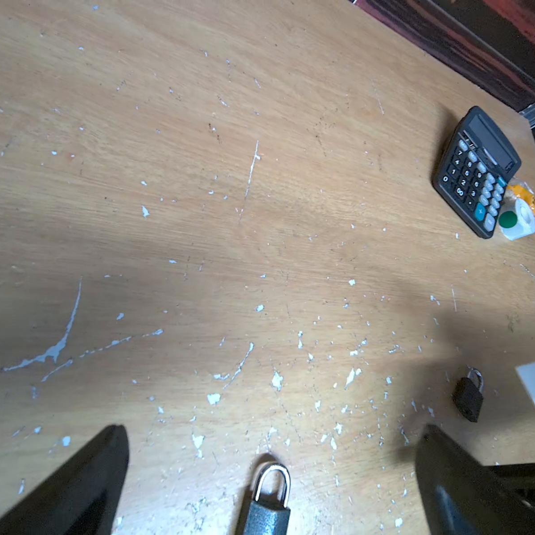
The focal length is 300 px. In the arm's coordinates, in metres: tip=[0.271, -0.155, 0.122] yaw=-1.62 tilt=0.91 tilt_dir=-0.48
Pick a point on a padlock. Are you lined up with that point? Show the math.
Padlock: at (467, 396)
Where the gripper would land if lowered vertically: (178, 415)
Error right in the image: about 0.291 m
Error up in the image: about 0.005 m
Image right, in the arm's axes = (cos(yaw), sin(yaw)) = (cos(-1.62), sin(-1.62)) = (-0.049, -0.999)
Image up, in the arm's axes = (-sin(yaw), cos(yaw)) = (0.999, -0.049)
Move = error right * image right + error up * image up = 0.291 * (-0.049, -0.999) + 0.005 * (0.999, -0.049) = (-0.009, -0.291) m
New position = tip + move = (0.271, -0.155) + (-0.009, -0.291) = (0.262, -0.446) m
Length of the move = sqrt((-0.009)^2 + (-0.291)^2) = 0.291 m
Lined up (within 0.02 m)? 0.291 >= 0.02, so no
